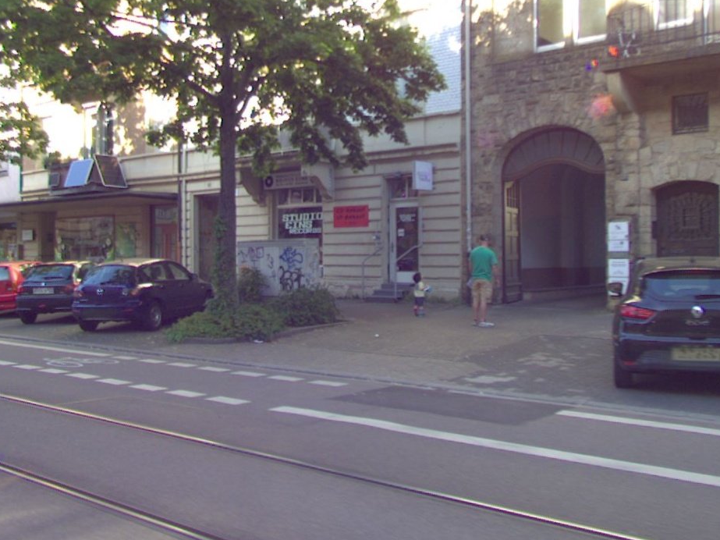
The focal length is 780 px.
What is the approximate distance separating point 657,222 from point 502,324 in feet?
12.6

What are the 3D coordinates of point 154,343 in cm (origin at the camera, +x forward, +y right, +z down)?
(1414, -380, 132)

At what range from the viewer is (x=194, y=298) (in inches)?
692

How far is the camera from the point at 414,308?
17.2 metres

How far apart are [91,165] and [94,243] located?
4.10 m

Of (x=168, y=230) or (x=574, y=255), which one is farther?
(x=168, y=230)

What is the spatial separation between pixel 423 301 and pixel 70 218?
18364mm

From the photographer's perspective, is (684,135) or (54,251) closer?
(684,135)

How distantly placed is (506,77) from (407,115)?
3.27m

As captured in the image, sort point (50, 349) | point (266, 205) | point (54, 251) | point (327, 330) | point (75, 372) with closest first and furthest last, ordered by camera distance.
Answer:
point (75, 372)
point (50, 349)
point (327, 330)
point (266, 205)
point (54, 251)

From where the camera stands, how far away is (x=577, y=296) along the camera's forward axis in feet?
74.9

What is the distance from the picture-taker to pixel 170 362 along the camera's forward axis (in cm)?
1197

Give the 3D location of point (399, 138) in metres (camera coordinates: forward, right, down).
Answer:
(20.34, 1.02, -3.33)

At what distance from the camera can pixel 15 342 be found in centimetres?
1507

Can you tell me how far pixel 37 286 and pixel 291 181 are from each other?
7969 millimetres

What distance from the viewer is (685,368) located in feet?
28.0

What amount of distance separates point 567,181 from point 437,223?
18.6ft

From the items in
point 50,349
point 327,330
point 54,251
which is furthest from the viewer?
point 54,251

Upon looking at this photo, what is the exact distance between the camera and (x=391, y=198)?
21.0 meters

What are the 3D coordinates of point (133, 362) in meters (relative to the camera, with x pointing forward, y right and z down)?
(11.76, -3.48, 1.38)

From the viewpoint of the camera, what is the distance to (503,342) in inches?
518

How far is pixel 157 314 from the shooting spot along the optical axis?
16.0 m

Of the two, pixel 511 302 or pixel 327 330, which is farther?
pixel 511 302
